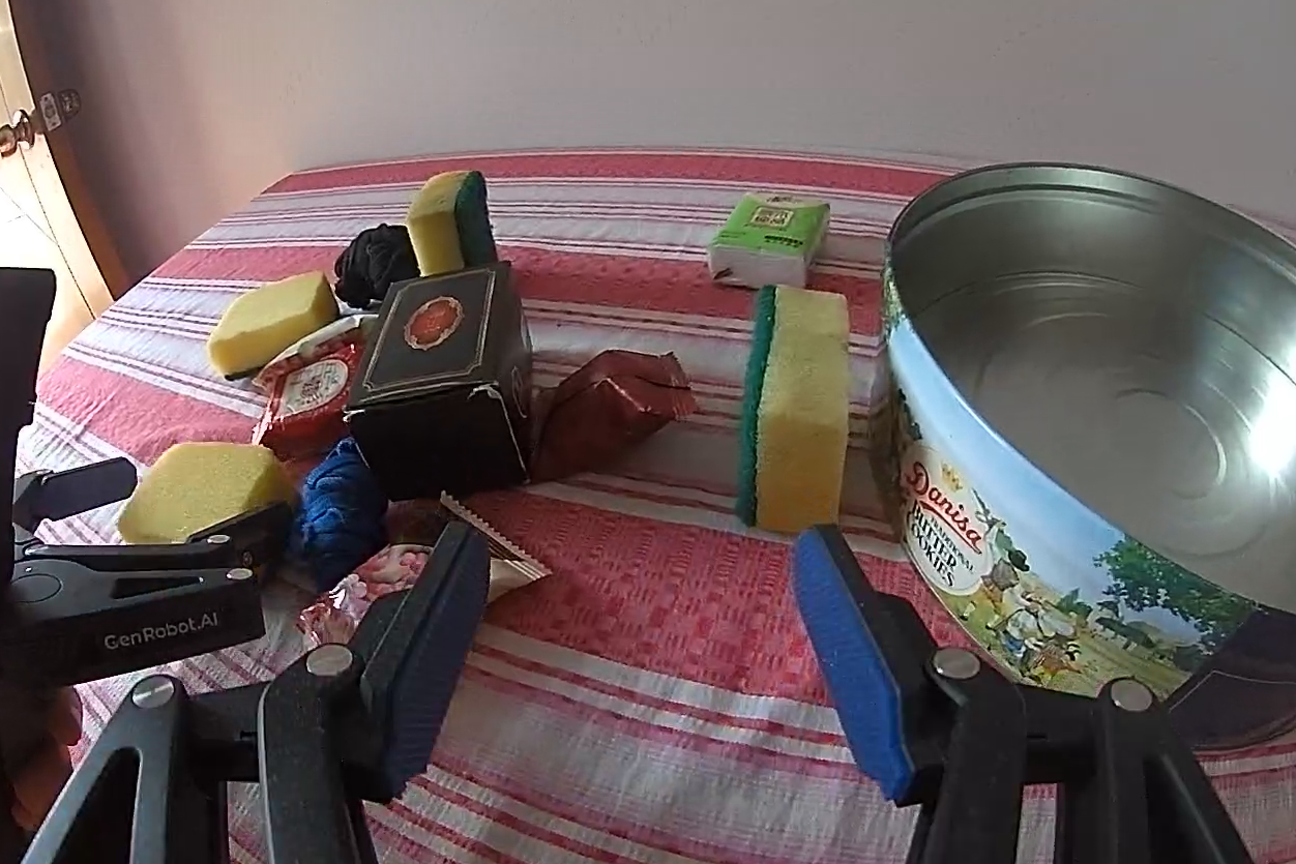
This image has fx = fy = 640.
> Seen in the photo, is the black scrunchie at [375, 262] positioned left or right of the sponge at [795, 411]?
left
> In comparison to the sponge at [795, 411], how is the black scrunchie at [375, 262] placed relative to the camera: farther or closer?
farther
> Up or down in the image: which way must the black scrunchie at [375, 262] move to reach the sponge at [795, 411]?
down
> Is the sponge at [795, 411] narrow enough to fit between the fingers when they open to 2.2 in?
yes
